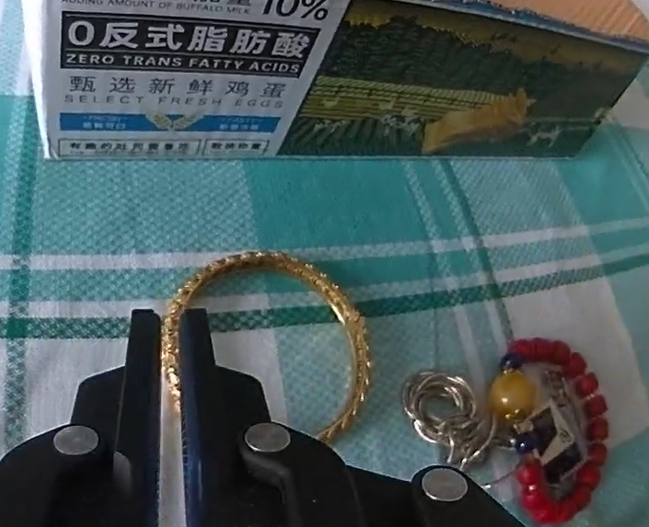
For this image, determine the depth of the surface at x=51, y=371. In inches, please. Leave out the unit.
5.7

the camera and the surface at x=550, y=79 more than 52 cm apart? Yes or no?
no

